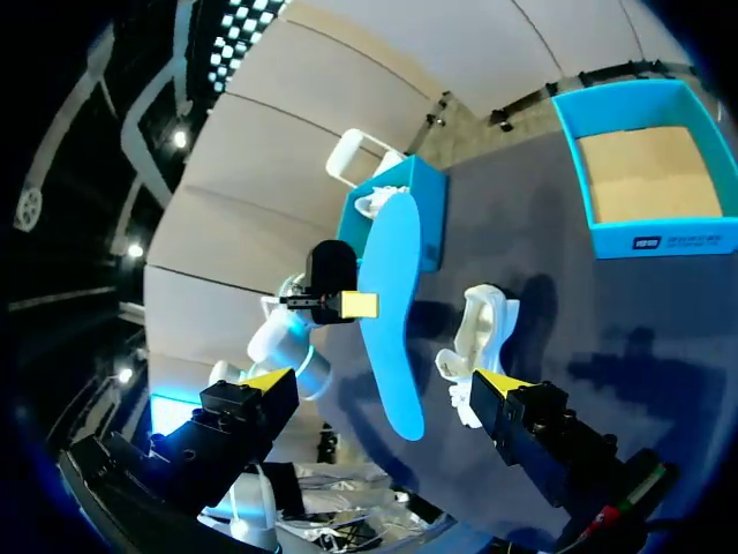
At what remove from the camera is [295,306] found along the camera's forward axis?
273 mm

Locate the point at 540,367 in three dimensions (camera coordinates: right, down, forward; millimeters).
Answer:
(297, 160, 377)

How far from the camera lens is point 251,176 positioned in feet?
5.155

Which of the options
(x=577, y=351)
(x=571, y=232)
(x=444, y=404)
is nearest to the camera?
(x=577, y=351)

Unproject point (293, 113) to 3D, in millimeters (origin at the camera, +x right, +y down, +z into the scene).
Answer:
(-741, -1380, 1515)

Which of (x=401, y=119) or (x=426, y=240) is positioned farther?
(x=401, y=119)

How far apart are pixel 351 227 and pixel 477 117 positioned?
1.426 metres

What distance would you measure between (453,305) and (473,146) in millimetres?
1605

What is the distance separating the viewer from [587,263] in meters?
0.338

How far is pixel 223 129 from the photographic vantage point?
1280 mm

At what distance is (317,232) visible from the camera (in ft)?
6.590

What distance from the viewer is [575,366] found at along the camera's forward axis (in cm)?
32.0

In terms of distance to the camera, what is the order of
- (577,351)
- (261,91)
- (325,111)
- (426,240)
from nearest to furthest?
(577,351), (426,240), (261,91), (325,111)

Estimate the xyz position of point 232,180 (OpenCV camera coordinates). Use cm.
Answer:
(-118.7, -80.4, 149.7)

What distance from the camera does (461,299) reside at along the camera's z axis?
1.852ft

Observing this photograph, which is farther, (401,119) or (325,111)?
(401,119)

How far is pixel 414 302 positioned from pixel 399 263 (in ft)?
1.604

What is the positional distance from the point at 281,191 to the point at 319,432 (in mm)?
2374

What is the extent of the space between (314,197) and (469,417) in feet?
6.447

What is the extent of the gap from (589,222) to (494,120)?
1.797m

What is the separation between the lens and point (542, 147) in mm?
436

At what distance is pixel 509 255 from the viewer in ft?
1.595

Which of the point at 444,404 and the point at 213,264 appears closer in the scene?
the point at 444,404
